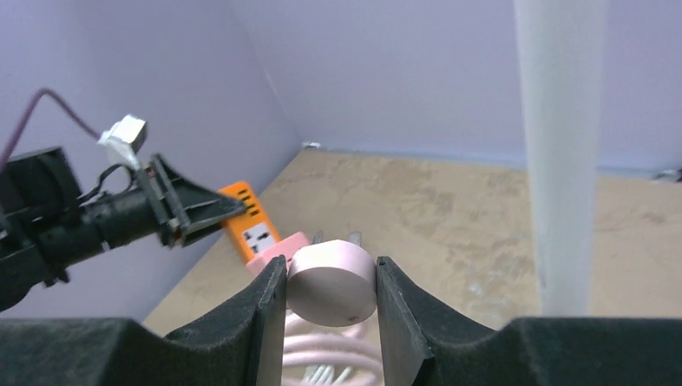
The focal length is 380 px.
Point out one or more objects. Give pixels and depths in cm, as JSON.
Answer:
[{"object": "socket", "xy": [253, 232], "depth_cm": 46.6}, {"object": "round pink plug", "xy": [331, 282], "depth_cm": 14.0}]

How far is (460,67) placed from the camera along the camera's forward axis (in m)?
0.60

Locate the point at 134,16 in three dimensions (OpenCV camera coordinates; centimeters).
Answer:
(-36.3, -31.0, 65.8)

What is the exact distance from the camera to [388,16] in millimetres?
607

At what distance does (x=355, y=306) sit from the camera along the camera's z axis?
0.14 metres

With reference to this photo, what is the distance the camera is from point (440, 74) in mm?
630

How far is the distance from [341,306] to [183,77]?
718 mm

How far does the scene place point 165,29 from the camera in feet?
2.29

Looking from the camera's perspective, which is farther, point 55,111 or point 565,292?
point 55,111

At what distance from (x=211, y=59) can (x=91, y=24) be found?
0.22 metres

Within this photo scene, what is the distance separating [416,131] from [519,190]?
238mm

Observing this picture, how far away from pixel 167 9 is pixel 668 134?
83.1 cm

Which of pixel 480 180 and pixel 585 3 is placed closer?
pixel 585 3

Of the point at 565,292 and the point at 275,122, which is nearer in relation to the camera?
the point at 565,292

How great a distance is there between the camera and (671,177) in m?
0.51

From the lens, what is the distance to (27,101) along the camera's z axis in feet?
1.84

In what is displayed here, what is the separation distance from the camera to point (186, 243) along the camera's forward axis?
454mm

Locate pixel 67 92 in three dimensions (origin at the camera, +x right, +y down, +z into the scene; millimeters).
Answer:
(-440, -162, 597)
